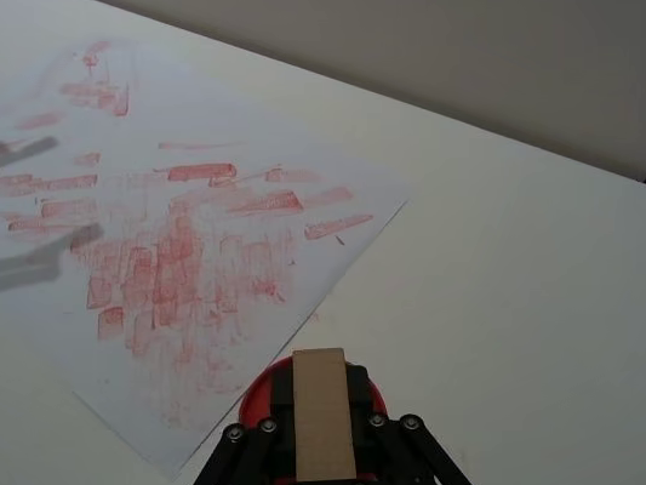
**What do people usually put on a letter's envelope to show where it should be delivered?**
The recipient's address

**From the camera, how far is point (481, 457)? Give it in inches. No need to be exact.**
approx. 8 inches

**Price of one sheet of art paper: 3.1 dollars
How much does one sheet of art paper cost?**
One sheet of art paper costs 3.1 dollars.

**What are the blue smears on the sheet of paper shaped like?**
The smears aren't blue but red, and many are shaped like streaks or rough rectangles.

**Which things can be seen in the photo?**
A marked sheet of paper on a table, a black gripper with a tan strip, a round object partly behind the gripper, and a wall.

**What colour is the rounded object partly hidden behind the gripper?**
The rounded object is red.

**Need depth of the point near (320, 416) from the camera. Give it in inches. No need to be exact.**
approx. 6 inches

